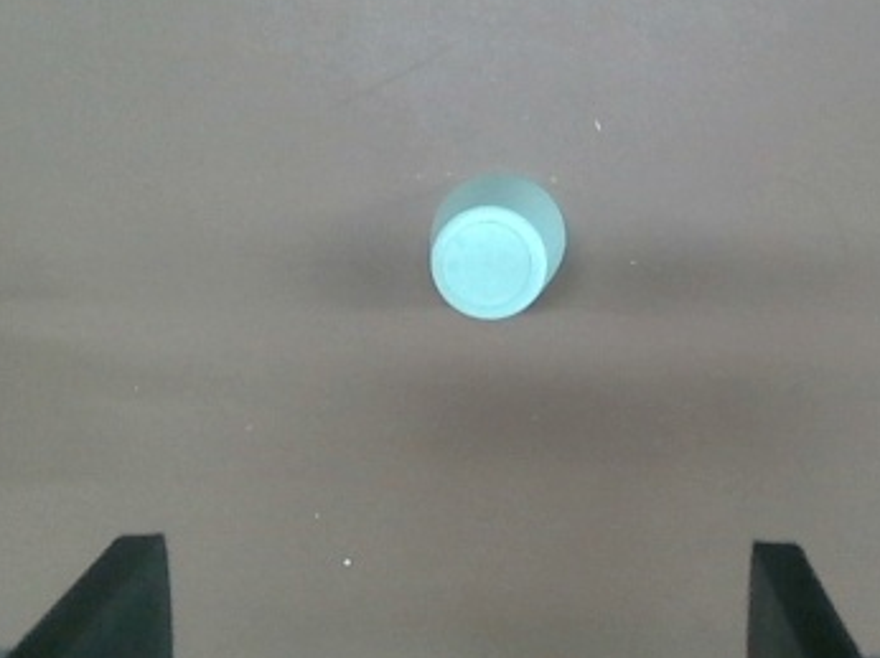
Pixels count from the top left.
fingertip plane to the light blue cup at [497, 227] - 12 in.
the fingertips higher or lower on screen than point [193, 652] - Higher.
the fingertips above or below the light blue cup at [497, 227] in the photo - Below.
